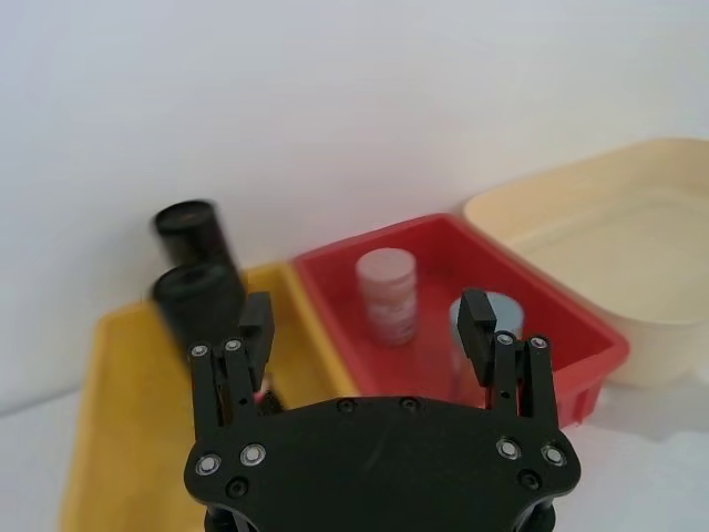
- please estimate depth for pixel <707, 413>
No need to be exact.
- 343 mm.
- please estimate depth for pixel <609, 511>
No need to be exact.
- 285 mm.
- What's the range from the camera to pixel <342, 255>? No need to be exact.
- 444 mm.
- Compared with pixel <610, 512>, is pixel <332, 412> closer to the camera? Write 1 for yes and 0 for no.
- 1
